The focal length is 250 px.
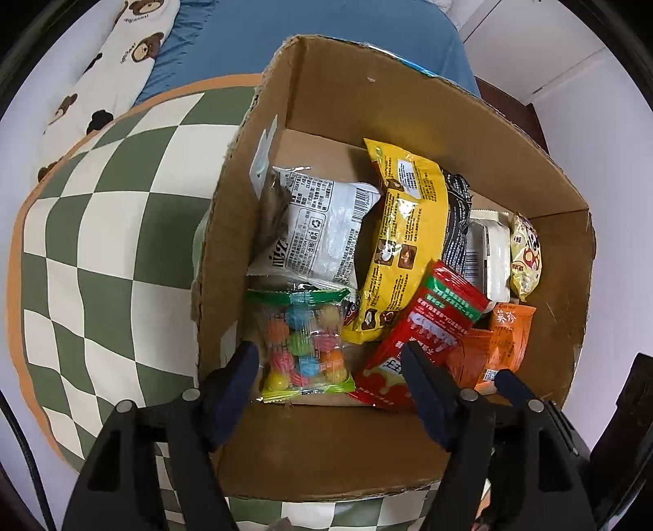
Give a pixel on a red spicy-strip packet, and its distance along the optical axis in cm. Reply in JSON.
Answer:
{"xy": [425, 330], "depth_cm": 18.2}

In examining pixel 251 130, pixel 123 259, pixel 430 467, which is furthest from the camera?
pixel 123 259

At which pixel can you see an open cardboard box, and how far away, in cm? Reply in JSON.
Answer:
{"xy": [327, 452], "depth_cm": 14.0}

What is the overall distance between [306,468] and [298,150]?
0.771 ft

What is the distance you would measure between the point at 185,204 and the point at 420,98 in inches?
7.57

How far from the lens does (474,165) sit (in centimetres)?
18.6

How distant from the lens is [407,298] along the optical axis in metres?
0.183

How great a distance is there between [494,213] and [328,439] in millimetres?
269

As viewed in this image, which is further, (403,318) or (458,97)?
(403,318)

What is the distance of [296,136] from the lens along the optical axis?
19.2cm

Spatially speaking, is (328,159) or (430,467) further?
(328,159)

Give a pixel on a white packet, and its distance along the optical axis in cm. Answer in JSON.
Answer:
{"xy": [323, 228], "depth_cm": 15.7}

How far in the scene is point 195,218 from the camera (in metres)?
0.175

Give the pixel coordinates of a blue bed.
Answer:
[286,23]

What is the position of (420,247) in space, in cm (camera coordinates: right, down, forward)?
(6.8, -2.1, 17.6)

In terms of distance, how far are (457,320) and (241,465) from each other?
0.185 m

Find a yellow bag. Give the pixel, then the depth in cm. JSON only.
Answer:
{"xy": [404, 241], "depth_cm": 17.3}

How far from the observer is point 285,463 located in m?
0.121

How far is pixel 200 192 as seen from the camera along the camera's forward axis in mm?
177

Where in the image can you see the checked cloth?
[103,246]

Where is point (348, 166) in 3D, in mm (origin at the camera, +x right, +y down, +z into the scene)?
(18, -95, 202)

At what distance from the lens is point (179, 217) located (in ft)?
0.565

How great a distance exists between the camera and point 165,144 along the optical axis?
173 mm
